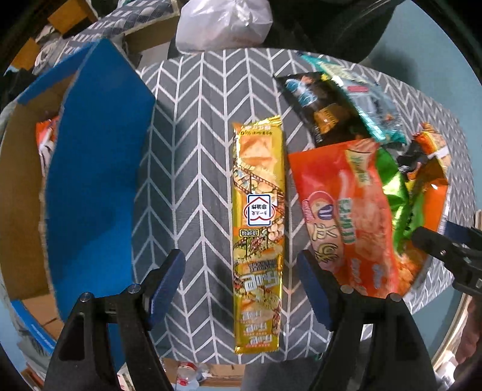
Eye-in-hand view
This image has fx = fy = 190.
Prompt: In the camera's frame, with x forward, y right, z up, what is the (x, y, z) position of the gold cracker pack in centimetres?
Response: (13.3, 1.4, -1.9)

